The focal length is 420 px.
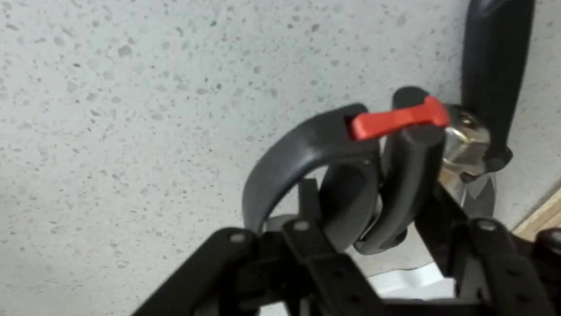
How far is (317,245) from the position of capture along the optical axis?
113 millimetres

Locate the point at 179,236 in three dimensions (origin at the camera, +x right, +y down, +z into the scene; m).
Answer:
(-0.060, 0.047, 0.251)

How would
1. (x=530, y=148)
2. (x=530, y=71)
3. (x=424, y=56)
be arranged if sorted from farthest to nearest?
(x=530, y=148)
(x=530, y=71)
(x=424, y=56)

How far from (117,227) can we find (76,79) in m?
0.09

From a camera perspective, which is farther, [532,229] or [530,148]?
[532,229]

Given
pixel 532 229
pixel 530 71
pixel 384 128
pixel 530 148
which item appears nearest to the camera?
pixel 384 128

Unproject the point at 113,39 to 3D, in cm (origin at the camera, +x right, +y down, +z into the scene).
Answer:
(-6.5, -4.7, 16.6)

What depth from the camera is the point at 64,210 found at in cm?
21.6

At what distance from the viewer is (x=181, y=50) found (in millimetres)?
176

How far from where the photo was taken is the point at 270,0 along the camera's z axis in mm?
171

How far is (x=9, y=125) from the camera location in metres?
0.18

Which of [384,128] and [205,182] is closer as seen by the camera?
[384,128]

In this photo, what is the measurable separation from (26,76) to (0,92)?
0.50 inches

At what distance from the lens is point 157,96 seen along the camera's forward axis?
18.7 cm

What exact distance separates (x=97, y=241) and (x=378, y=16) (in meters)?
0.19

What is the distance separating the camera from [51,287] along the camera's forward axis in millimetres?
253

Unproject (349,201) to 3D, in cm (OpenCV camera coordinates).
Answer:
(2.4, 1.5, 14.7)

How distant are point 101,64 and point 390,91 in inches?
5.39

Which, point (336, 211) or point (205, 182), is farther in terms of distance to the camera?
point (205, 182)

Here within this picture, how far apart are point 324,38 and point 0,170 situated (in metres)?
0.16

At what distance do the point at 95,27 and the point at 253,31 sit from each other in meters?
0.06

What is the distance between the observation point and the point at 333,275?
0.10 meters

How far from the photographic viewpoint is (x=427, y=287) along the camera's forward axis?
0.34m
